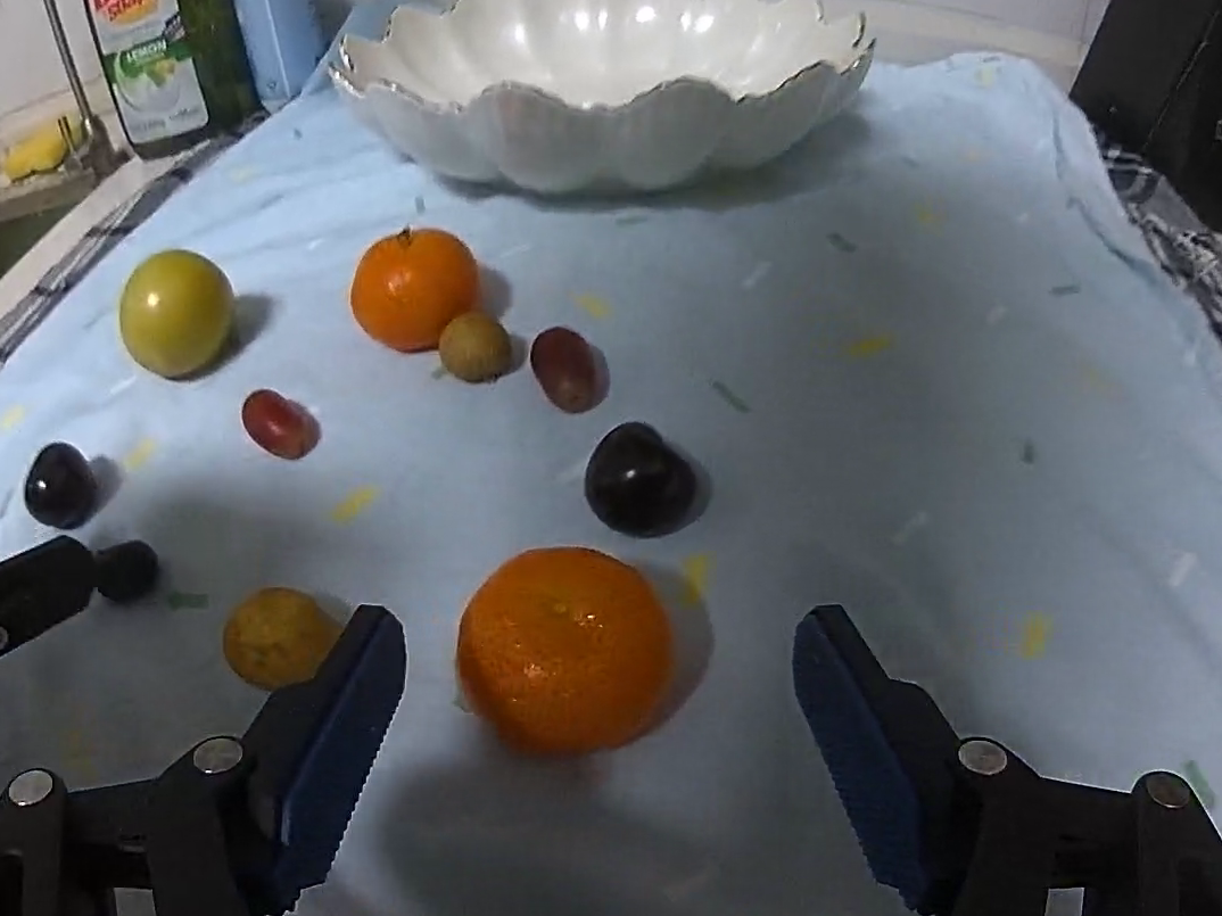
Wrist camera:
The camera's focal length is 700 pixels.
Question: The small dark fruit located at [636, 485] less wide than 7 centimeters? Answer yes or no.
Answer: yes

Question: Is the light blue cloth located at [952, 407] farther from the camera than the small dark fruit located at [636, 485], or is it the other way around?
Answer: the light blue cloth

